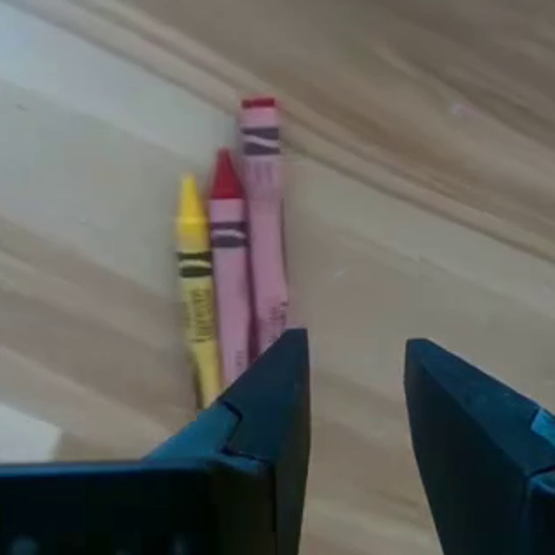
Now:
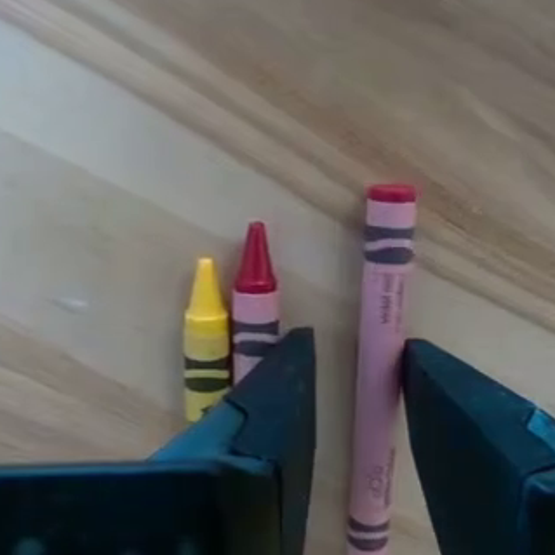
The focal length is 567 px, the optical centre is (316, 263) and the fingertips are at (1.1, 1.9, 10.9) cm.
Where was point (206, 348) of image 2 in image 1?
[191, 244]
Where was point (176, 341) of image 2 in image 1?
[168, 240]
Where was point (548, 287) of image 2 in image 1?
[448, 186]
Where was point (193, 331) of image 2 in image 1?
[181, 231]
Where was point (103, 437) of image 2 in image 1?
[114, 319]
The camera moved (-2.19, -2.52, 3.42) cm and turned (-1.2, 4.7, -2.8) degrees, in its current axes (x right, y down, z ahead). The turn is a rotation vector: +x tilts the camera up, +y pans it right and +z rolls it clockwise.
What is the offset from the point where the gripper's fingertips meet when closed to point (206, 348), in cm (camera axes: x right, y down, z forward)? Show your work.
Match in image 1: (191, 244)
Lens distortion: small
Without the rotation = (191, 244) rotated by (1.2, -4.7, 2.8) degrees = (142, 224)
Shift in y = 224 - 348 = -124 px
Pixels from centre = 224 - 263 = -39 px
Depth = (focal length · move down - pixels from centre · move ahead) / shift = (567 · (-2.52) - (-39) · 3.42) / (-124) = (-1428.84 - (-133.38)) / (-124) = -1295.46 / (-124) = 10.4 cm
Right of the camera = (x - centre x) · depth / focal length = (206 - 316) · 10.4 / 567 = -2.0 cm
Down from the camera = (y - centre y) · depth / focal length = (348 - 263) · 10.4 / 567 = 1.6 cm
Offset = (right, down, depth) - fingertips = (-2.0, 1.6, 10.4) - (1.1, 1.9, 10.9) = (-3.1, -0.3, -0.5) cm
If I closed now, would that point be between the fingertips? maybe
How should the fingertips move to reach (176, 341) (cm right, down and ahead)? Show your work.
Match in image 1: (168, 240)
Lens distortion: small
Without the rotation = (168, 240) rotated by (1.2, -4.7, 2.8) degrees = (119, 219)
Shift in y = 219 - 341 = -122 px
Pixels from centre = 219 - 263 = -44 px
Depth = (focal length · move down - pixels from centre · move ahead) / shift = (567 · (-2.52) - (-44) · 3.42) / (-122) = (-1428.84 - (-150.48)) / (-122) = -1278.36 / (-122) = 10.5 cm
Right of the camera = (x - centre x) · depth / focal length = (176 - 316) · 10.5 / 567 = -2.6 cm
Down from the camera = (y - centre y) · depth / focal length = (341 - 263) · 10.5 / 567 = 1.4 cm
Offset = (right, down, depth) - fingertips = (-2.6, 1.4, 10.5) - (1.1, 1.9, 10.9) = (-3.7, -0.5, -0.4) cm
If I closed now, would that point be between the fingertips? maybe
